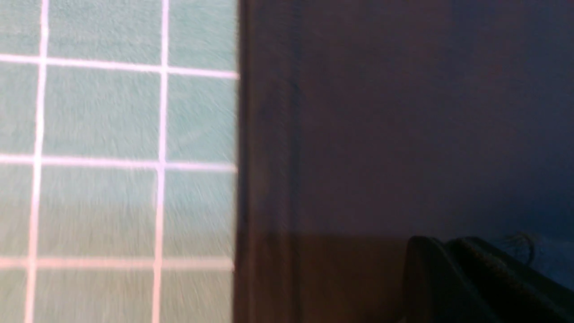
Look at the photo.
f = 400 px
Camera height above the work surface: 6.8 inches
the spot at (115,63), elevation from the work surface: 0.0 inches
